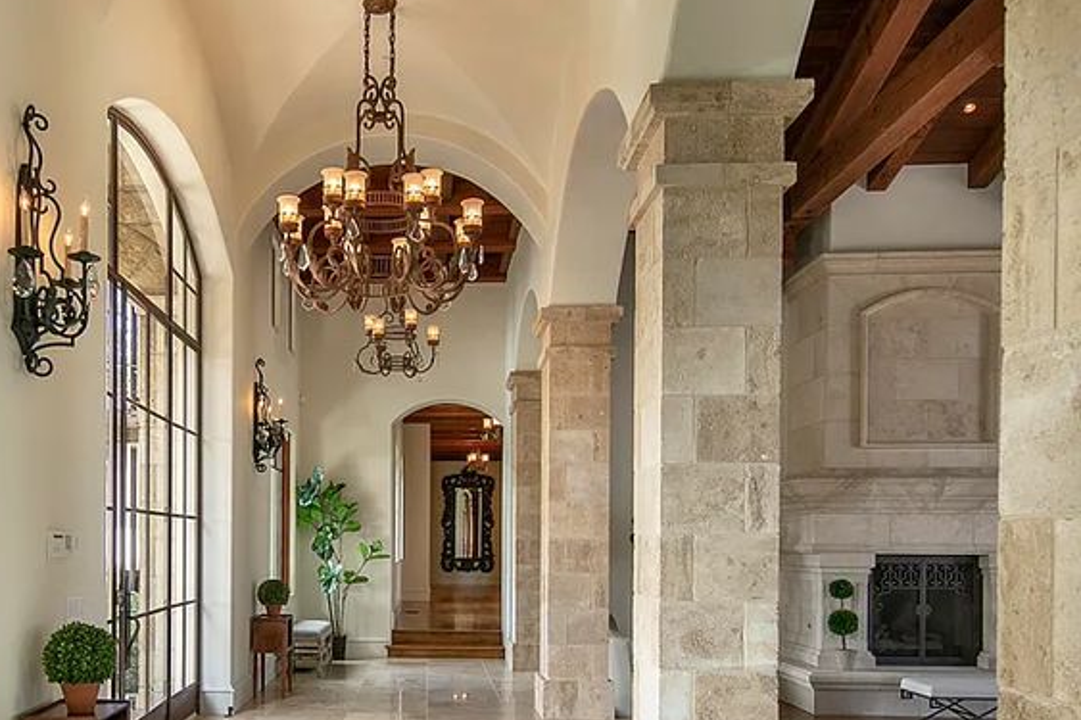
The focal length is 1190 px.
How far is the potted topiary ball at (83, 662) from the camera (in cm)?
418.0
